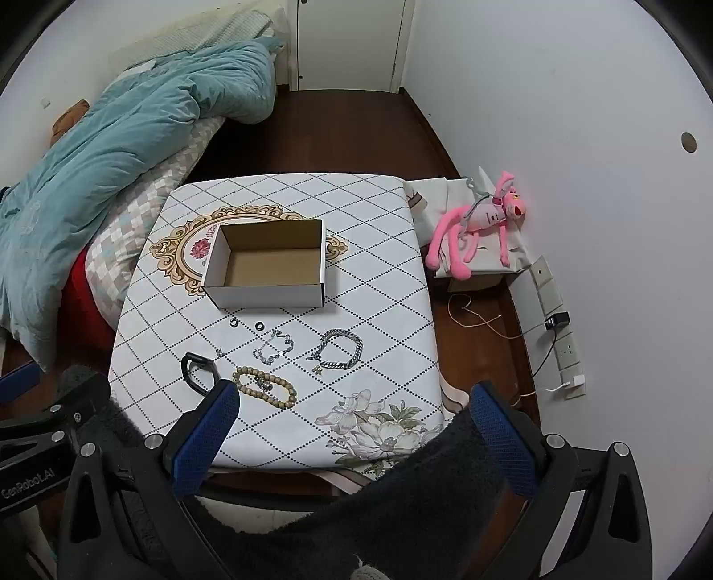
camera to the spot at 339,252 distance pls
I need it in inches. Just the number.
18.9
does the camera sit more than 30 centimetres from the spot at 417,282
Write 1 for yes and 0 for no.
1
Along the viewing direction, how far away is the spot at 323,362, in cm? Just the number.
38.5
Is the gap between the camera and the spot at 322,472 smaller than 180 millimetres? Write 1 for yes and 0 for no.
0
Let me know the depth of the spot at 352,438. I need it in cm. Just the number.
34.1
